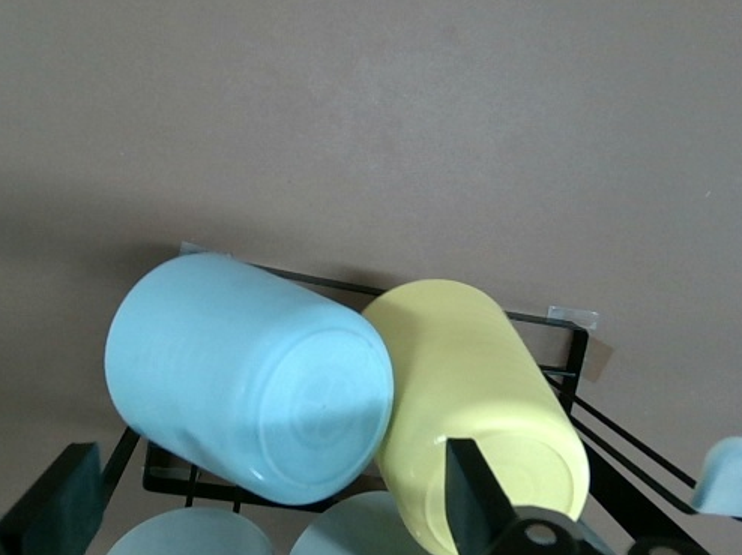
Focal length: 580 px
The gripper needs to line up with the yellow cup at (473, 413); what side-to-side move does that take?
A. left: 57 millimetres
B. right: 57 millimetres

B.

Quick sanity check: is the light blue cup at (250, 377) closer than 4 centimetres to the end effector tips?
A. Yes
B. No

A.

